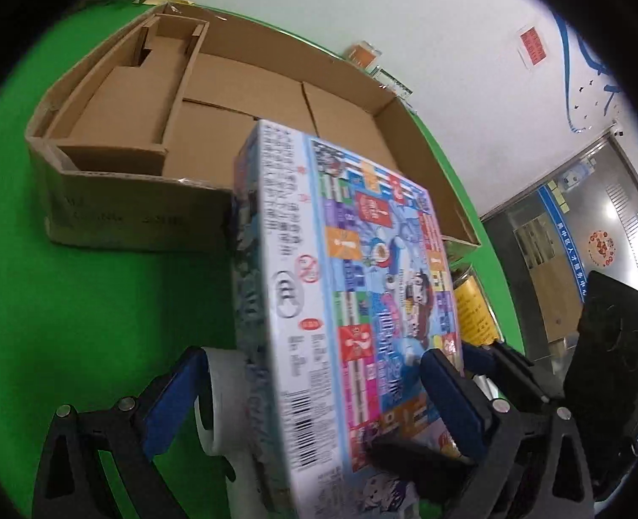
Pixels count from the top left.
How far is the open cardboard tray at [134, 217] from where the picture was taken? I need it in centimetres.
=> 11.3
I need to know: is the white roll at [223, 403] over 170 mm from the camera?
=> Nope.
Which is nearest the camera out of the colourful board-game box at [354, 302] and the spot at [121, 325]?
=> colourful board-game box at [354, 302]
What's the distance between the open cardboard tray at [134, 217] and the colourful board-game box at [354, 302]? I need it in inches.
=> 4.7
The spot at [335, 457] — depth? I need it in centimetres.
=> 7.2
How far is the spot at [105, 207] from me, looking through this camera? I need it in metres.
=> 0.098
